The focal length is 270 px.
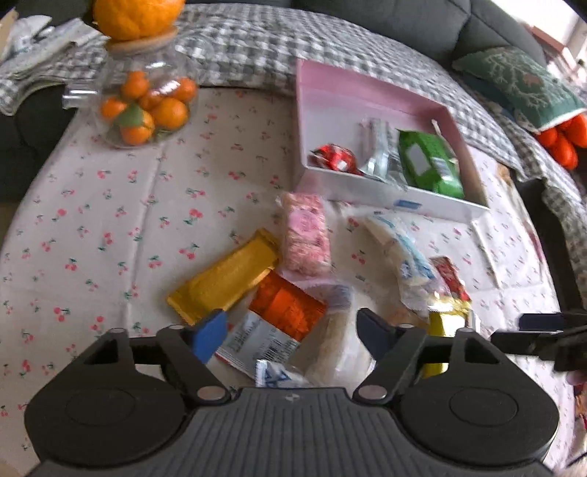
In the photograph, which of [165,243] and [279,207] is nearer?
[165,243]

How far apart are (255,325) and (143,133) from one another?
0.24 m

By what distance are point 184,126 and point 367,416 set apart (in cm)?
34.1

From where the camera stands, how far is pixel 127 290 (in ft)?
0.62

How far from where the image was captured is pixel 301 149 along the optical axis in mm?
236

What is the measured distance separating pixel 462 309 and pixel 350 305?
104 mm

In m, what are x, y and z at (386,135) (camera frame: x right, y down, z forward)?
(0.106, -0.125, 0.271)

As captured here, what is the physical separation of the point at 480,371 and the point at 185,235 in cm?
22.5

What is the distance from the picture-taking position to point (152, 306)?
187mm

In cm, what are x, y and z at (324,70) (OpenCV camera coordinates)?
(4.5, -24.1, 31.1)

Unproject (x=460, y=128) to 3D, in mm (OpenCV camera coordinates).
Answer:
(319, -226, 404)

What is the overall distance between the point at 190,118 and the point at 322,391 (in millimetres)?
344

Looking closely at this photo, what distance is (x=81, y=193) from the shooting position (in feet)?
0.72

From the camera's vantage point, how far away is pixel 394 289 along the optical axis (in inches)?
9.34

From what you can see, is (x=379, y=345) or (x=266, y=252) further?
(x=266, y=252)

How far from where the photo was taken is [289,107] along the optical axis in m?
0.34

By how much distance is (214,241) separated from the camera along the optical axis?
0.744ft

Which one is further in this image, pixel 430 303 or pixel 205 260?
pixel 205 260

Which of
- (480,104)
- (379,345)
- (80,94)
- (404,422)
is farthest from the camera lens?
(480,104)

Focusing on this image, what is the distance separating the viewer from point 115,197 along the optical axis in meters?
0.23

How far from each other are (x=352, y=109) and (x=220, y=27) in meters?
0.25

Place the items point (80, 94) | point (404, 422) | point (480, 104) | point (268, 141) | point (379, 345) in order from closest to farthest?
point (404, 422) → point (379, 345) → point (80, 94) → point (268, 141) → point (480, 104)

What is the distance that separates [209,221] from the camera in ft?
0.78
